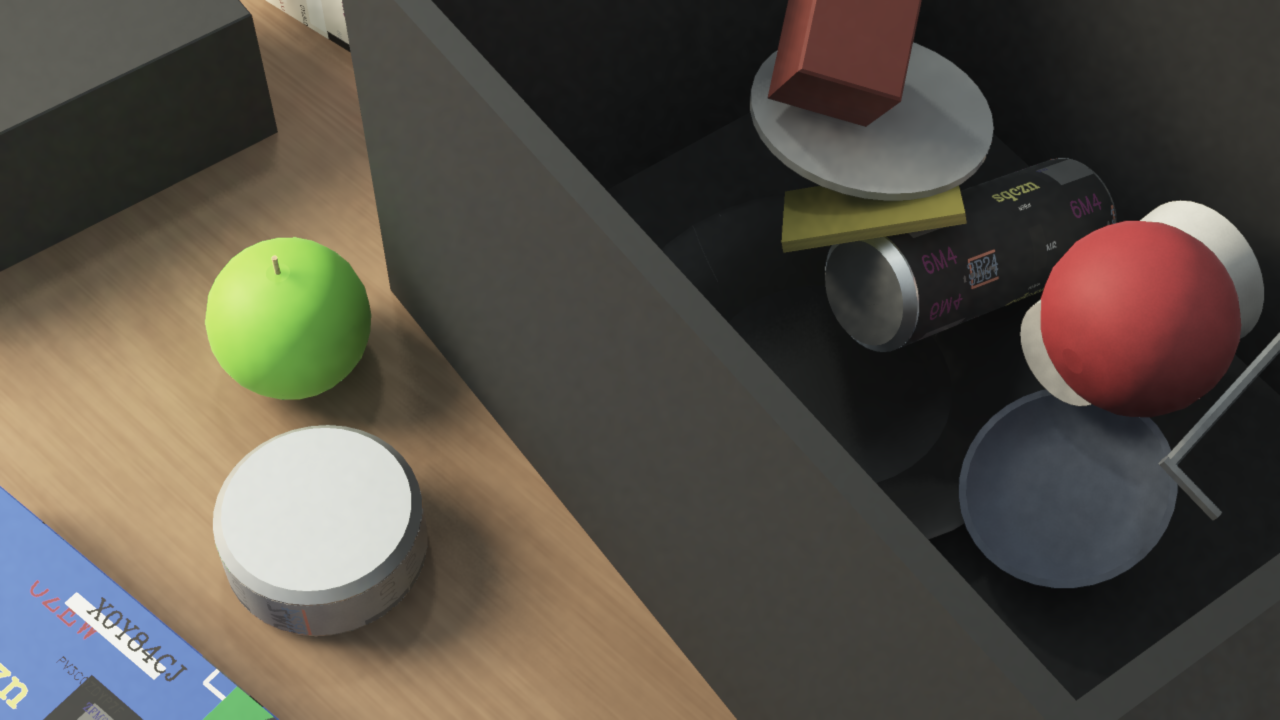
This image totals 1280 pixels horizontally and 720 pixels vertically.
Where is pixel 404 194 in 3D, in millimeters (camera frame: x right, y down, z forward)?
(-97, -68, 805)

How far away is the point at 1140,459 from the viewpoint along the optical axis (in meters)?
0.79

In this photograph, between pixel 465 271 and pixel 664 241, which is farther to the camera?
pixel 664 241

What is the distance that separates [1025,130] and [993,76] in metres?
0.03

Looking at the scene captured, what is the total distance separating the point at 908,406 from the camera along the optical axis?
0.85 meters

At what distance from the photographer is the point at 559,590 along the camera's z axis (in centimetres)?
80.8

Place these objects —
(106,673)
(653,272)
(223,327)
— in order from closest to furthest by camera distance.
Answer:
(653,272) < (106,673) < (223,327)

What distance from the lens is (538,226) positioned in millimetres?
687

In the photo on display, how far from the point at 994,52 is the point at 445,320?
11.46 inches

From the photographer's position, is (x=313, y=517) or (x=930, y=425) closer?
(x=313, y=517)

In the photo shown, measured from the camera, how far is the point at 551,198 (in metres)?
0.66

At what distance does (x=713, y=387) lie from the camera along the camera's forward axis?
0.62 m

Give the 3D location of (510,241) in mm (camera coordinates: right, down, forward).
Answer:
(-48, -44, 720)

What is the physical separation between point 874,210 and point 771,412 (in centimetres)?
22.3

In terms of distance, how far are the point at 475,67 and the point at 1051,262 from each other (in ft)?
0.93

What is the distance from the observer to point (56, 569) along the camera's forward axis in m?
0.77

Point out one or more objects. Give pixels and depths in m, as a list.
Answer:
- bowl (1065, 491): 0.798 m

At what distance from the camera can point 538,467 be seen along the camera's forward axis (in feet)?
2.74
